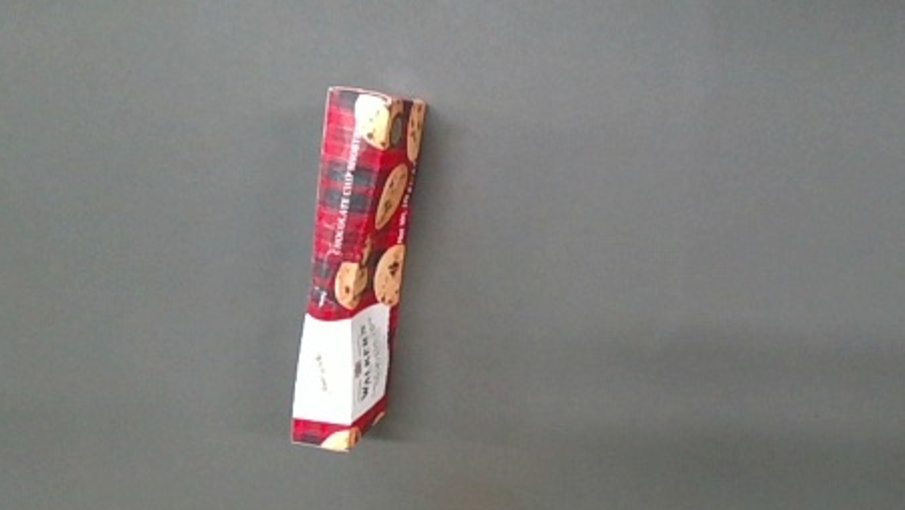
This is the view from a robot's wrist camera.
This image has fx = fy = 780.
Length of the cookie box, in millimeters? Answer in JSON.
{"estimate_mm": 226}
